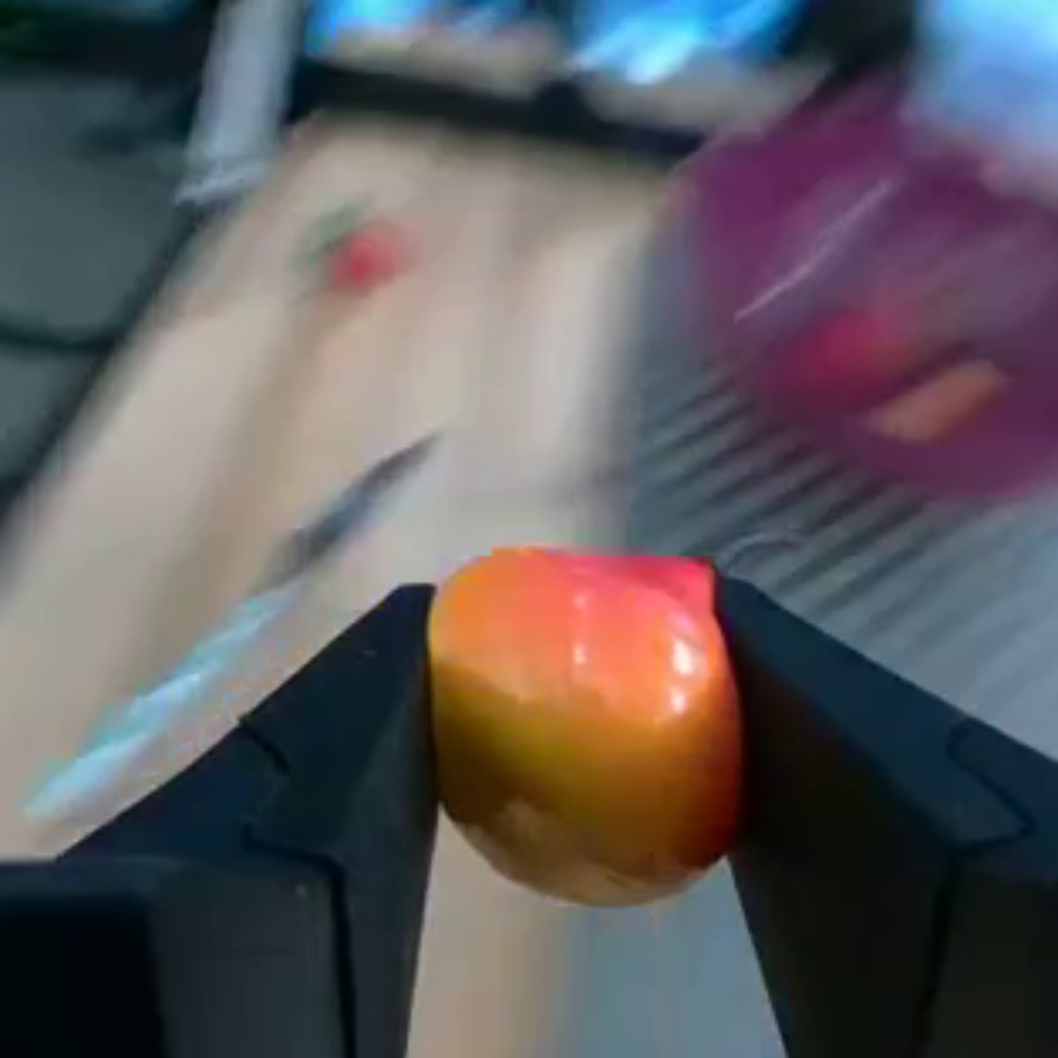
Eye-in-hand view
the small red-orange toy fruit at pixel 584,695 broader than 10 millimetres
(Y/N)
Y

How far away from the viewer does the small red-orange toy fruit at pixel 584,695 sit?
8.5 centimetres

